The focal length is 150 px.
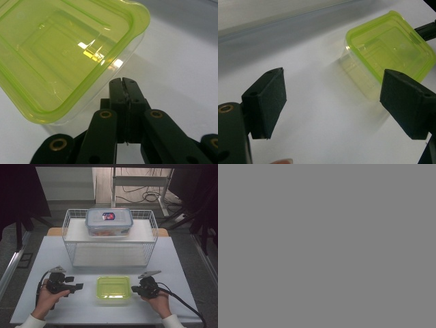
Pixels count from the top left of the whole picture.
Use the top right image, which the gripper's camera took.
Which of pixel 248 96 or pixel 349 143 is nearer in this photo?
pixel 248 96

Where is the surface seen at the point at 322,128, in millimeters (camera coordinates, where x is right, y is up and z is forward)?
(-5, -55, 174)

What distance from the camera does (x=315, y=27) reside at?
0.242 m

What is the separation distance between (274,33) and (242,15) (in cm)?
4.4

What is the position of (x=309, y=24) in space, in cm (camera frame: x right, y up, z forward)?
(-2.8, 9.3, 24.0)

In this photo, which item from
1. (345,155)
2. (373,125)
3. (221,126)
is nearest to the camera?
(221,126)

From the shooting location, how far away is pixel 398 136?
210 mm

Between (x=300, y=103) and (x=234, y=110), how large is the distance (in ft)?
0.357

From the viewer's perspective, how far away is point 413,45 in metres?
0.241

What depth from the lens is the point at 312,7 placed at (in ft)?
0.808

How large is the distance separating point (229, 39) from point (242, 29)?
0.82 inches

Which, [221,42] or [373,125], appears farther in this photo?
[373,125]

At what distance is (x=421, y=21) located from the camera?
0.406 metres

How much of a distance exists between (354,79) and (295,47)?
99 mm

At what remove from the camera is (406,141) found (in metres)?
0.211

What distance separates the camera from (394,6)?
1.269ft

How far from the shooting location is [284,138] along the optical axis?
15.4 cm

